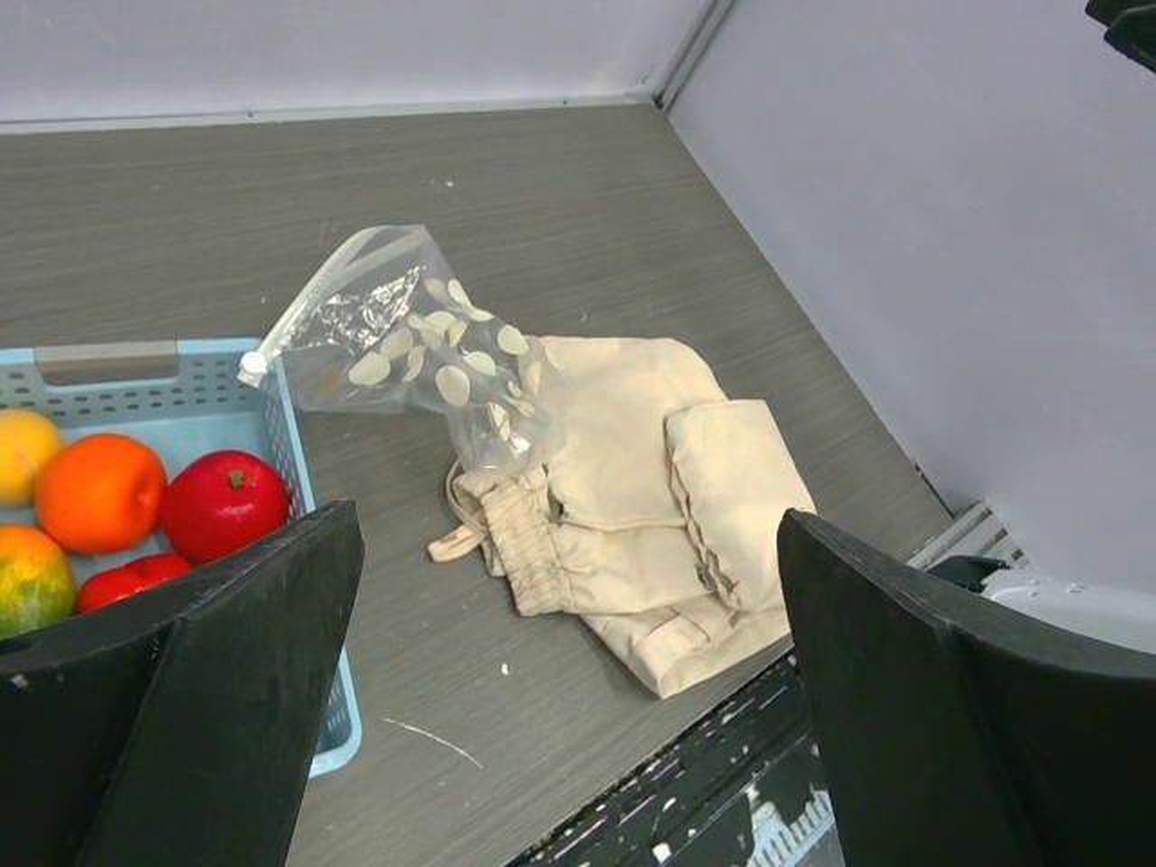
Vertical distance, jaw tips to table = 41.5 cm.
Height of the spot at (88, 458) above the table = 7.0 cm.
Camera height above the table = 54.2 cm.
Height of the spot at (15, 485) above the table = 4.6 cm.
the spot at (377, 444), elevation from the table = 0.0 cm.
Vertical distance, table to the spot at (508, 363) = 8.1 cm.
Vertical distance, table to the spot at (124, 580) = 5.9 cm.
